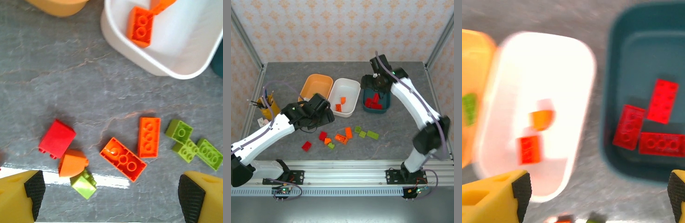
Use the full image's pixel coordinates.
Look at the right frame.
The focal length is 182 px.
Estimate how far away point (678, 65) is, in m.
0.29
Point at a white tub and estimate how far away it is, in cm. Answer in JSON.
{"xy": [541, 65], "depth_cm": 34.5}
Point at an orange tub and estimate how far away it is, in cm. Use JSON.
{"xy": [471, 60], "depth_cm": 38.1}
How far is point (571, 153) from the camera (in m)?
0.25
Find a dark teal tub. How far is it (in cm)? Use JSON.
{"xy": [666, 55], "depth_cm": 29.8}
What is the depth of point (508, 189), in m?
0.07
